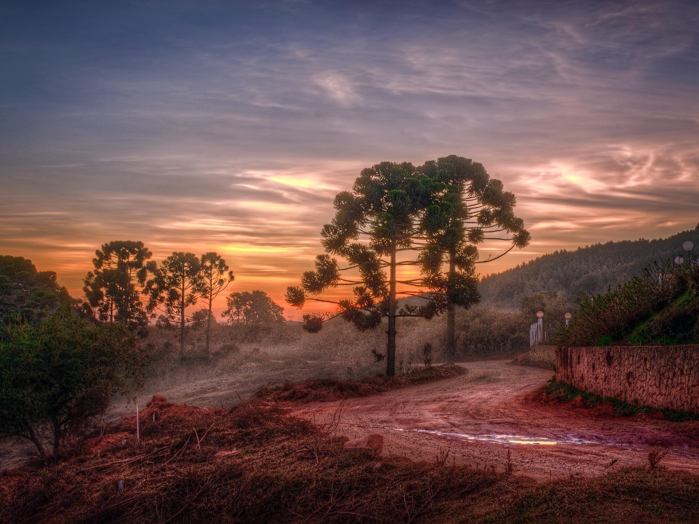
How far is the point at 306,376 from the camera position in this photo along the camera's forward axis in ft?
63.1

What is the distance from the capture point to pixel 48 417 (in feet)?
32.7

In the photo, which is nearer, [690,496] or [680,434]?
[690,496]

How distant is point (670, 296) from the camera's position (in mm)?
10723

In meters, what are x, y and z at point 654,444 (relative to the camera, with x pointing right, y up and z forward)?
(4.54, -2.73, 7.51)

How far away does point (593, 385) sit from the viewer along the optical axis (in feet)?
35.7

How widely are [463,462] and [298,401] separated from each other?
308 inches

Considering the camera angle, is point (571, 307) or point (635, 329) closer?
point (635, 329)

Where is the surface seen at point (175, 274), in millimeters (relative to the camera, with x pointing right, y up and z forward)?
(-12486, -895, 36316)

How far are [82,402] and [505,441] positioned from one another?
26.8 ft

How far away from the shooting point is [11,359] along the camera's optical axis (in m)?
9.89

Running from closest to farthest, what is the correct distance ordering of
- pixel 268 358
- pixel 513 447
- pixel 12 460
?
pixel 513 447 → pixel 12 460 → pixel 268 358

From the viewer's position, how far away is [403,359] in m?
29.6

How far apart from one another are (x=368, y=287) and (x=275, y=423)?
37.8 feet

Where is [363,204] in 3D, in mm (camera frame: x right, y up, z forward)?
(591, 2382, 20796)

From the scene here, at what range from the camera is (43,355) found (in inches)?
393

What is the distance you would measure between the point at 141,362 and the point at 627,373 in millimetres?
10195

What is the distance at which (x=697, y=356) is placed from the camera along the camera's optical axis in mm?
8304

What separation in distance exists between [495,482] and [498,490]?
24 centimetres

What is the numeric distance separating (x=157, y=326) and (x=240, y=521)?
114 ft

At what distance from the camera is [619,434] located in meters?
8.11

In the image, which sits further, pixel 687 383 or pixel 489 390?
pixel 489 390

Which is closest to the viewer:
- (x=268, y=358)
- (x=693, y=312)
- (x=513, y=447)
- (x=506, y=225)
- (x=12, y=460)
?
(x=513, y=447)
